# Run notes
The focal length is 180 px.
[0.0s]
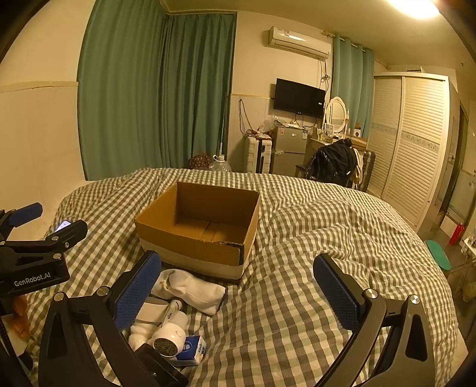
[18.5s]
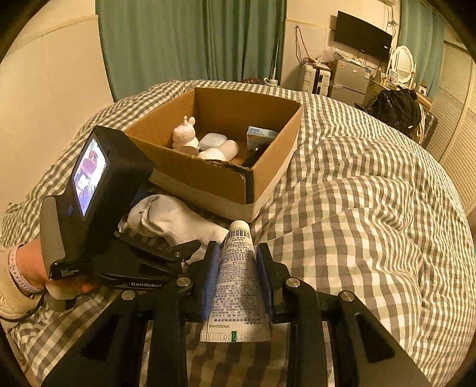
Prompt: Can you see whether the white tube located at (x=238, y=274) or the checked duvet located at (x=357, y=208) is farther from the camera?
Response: The checked duvet.

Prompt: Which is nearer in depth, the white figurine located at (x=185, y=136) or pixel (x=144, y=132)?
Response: Pixel (x=144, y=132).

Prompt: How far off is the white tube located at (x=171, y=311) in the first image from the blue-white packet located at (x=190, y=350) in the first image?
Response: 7.8 cm.

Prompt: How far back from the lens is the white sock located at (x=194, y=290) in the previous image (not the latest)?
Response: 26.7 cm.

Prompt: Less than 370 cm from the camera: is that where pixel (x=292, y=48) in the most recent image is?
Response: Yes.

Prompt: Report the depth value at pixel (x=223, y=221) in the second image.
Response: 24.6 cm.

